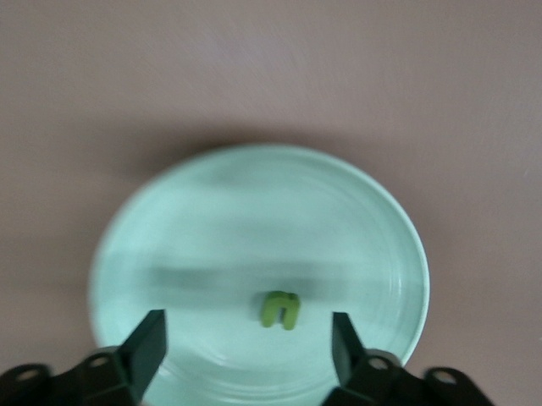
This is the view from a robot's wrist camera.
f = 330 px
Given point (139, 277) and point (485, 297), return the one closer to the camera.
It's point (139, 277).
Looking at this photo, is point (319, 367) or the pale green plate @ (254, 211) farther from where the picture was taken?
Point (319, 367) sits farther back.
Calculate the distance from point (160, 95) to the pale green plate @ (254, 211).
My estimate is 8.6 centimeters.
Find the distance between point (219, 225) and the camera.
That's 20.1 centimeters.
More than 35 centimeters between the camera and point (97, 43)? (yes/no)
no
So how far away from us is point (160, 95) in this picture?
Close to 18.4 centimeters.
Estimate how far from the lens point (78, 72) is.
17.9 centimeters or so.
